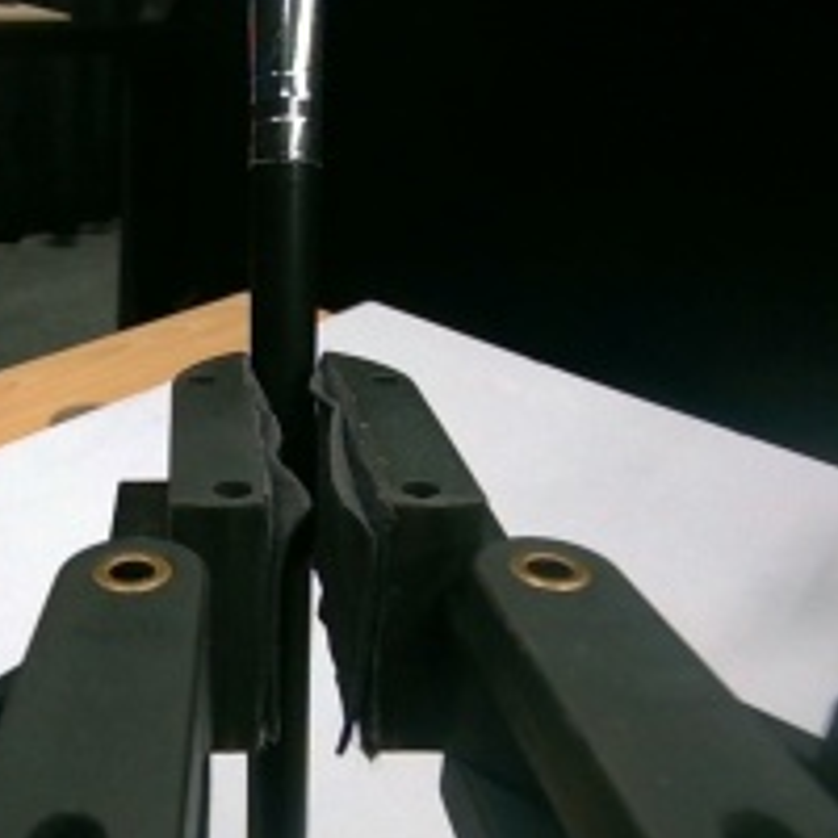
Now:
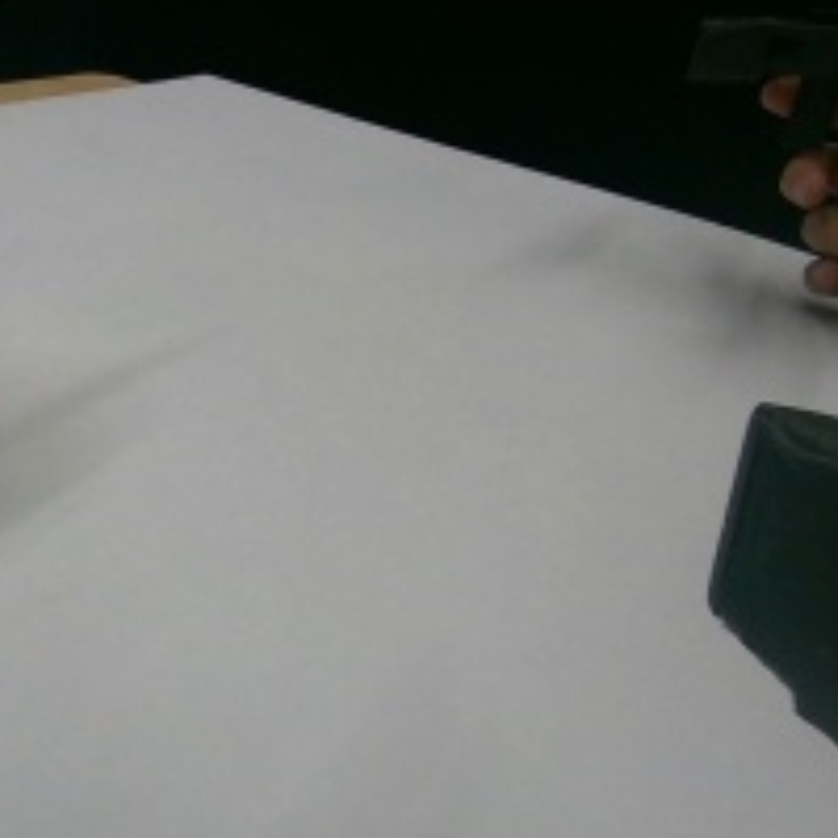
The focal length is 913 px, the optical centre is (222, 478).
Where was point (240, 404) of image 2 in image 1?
out of view
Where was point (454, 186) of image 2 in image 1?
[656, 475]
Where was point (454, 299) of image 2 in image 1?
hidden
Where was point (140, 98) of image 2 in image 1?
hidden
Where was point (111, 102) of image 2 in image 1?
hidden
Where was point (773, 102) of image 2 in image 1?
out of view
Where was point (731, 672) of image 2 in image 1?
out of view
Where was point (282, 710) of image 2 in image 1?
out of view
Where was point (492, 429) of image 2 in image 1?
out of view
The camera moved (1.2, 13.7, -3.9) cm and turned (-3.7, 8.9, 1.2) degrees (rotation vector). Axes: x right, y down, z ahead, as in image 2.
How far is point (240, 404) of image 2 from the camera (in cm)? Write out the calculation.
Match in image 1: out of view, so can't triangulate
Depth ≈ 28.1 cm
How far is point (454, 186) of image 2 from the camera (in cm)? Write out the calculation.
Match in image 1: (656, 475)
Lens distortion: small
Corrected for the turn = (656, 475) rotated by (3.7, -8.9, -1.2) degrees = (493, 411)
Parallax in y = 411 - 186 = 225 px
Pixels from centre = 411 - 478 = -67 px
Depth = (focal length × move down - pixels from centre × move ahead) / parallax = (913 × 13.7 - (-67) × (-3.9)) / 225 = (12508.1 - 261.3) / 225 = 12246.8 / 225 = 54.4 cm
